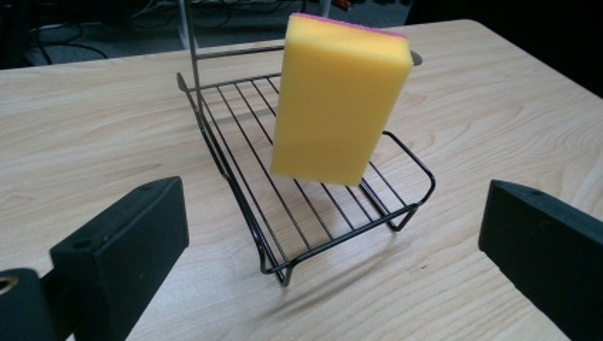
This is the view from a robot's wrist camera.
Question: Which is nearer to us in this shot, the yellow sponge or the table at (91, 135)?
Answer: The yellow sponge

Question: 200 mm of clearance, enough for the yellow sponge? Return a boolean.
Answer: True

